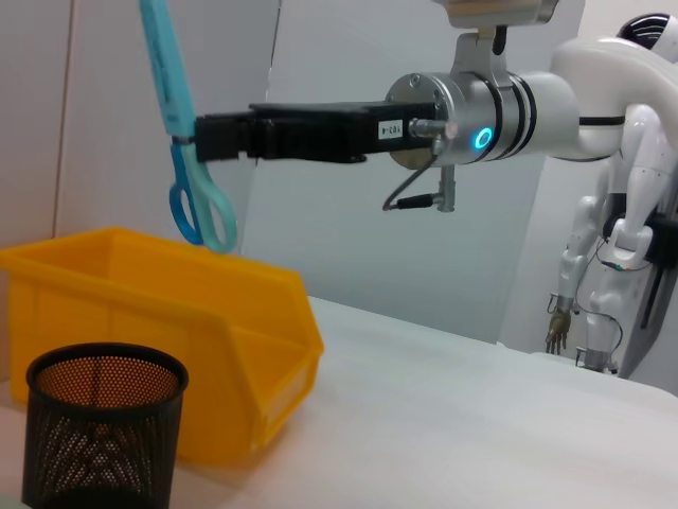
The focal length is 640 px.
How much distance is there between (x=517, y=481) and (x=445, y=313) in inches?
16.45

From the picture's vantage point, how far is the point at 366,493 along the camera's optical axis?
466 millimetres

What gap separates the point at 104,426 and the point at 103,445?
0.01 meters

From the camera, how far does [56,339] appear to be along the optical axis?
0.47 metres

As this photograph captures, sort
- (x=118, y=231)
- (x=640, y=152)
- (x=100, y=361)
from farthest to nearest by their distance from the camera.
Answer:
(x=640, y=152) → (x=118, y=231) → (x=100, y=361)

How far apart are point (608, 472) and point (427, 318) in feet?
1.29

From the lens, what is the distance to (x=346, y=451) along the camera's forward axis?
0.52 metres

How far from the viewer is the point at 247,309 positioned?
1.832ft

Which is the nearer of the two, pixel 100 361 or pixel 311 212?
pixel 100 361

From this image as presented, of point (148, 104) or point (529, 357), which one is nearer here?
point (148, 104)

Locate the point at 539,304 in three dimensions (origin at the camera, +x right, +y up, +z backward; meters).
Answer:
(0.794, -0.182, -2.477)

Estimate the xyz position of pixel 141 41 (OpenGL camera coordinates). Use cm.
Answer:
(-17.3, 19.6, -59.3)

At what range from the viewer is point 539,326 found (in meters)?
2.49

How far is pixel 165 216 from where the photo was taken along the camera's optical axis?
0.71 metres

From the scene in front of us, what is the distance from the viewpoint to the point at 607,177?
6.477ft

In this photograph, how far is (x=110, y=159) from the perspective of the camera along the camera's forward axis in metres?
0.59

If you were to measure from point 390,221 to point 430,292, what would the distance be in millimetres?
118

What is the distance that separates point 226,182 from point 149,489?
54.2 cm

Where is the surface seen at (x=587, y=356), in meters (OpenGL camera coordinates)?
(0.719, -0.281, -1.831)

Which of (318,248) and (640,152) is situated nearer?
(318,248)

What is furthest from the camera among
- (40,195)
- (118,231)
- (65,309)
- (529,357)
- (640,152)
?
(640,152)

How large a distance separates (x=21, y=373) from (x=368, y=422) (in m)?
0.28

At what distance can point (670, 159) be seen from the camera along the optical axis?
1.69 m
